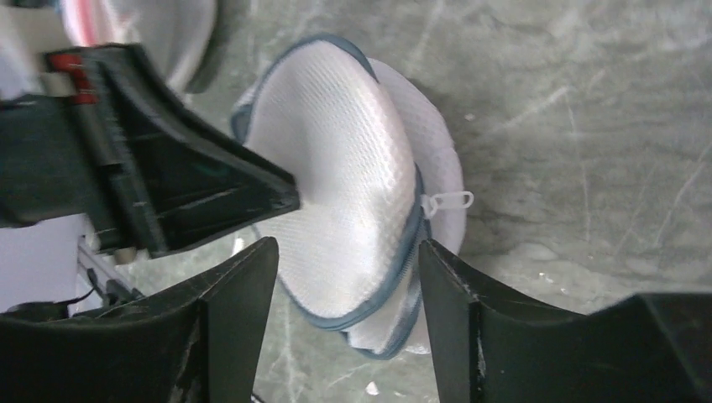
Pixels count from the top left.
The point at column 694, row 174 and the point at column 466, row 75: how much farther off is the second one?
About 5.7 centimetres
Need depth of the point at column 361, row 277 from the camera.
About 17.1 centimetres
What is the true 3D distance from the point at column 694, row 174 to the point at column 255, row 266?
About 16.4 centimetres
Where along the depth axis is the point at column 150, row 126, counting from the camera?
About 16.6 centimetres
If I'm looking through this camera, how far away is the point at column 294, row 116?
About 21.4 centimetres
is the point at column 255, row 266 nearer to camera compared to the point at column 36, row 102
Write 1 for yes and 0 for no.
1
